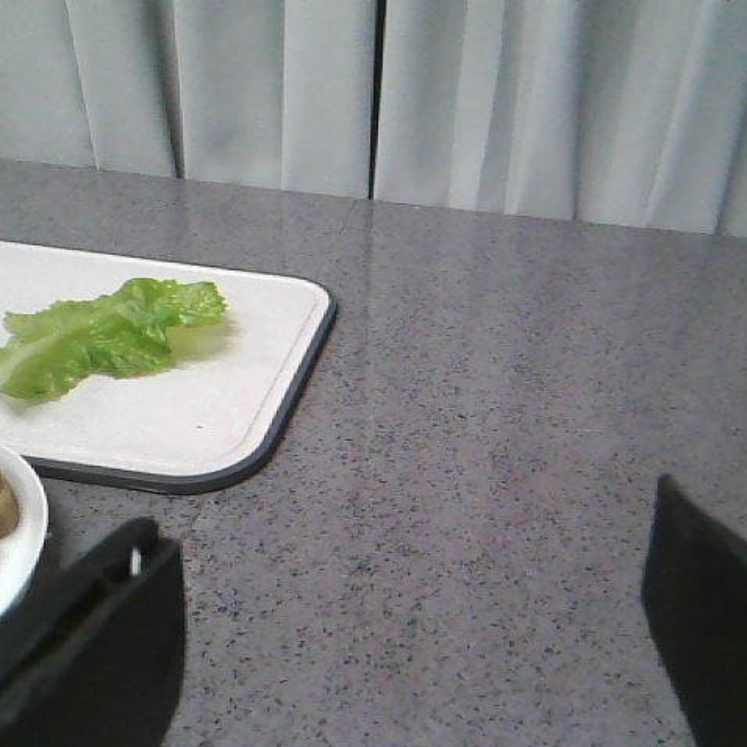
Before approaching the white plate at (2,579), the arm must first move 167 millimeters left and 128 millimeters down.
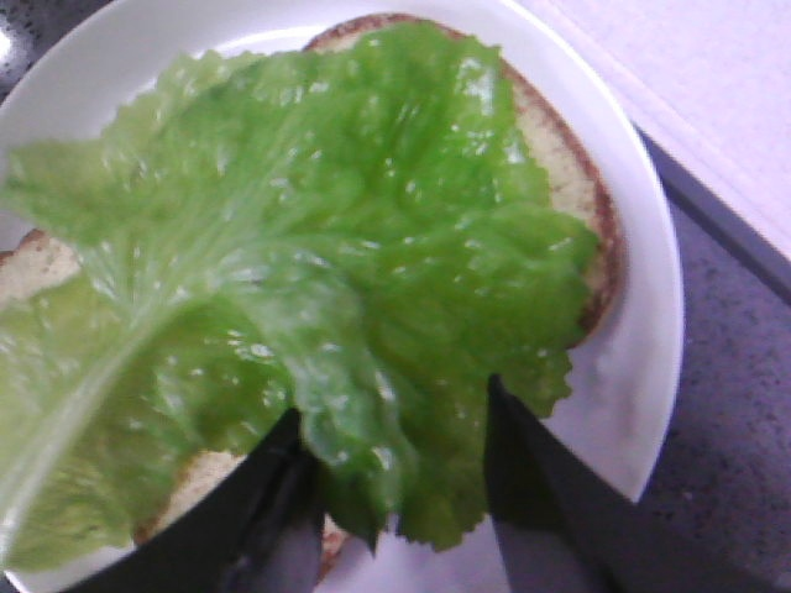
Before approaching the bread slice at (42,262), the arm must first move 89 millimeters left and 22 millimeters up.
